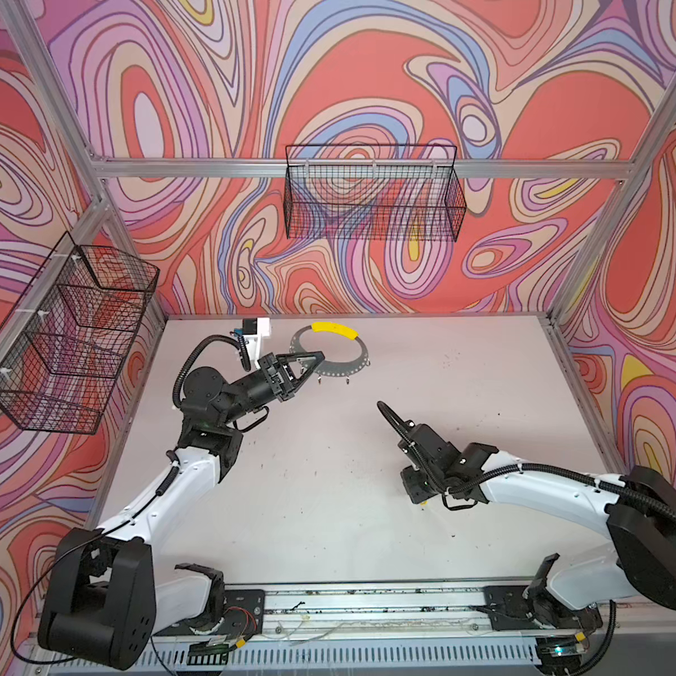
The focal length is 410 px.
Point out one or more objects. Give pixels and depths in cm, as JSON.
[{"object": "aluminium frame extrusion", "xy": [96, 220], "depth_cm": 89.8}]
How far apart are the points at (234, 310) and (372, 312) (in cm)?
42.5
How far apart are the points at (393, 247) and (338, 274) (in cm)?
17.4
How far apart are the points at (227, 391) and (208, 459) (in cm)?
10.0
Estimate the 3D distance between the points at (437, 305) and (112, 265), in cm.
88.7
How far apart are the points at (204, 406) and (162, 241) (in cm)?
68.6
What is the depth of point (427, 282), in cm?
120.4
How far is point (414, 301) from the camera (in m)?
1.243
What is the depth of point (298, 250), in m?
1.120
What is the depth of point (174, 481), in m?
0.526
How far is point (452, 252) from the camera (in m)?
1.134
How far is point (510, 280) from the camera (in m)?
1.205
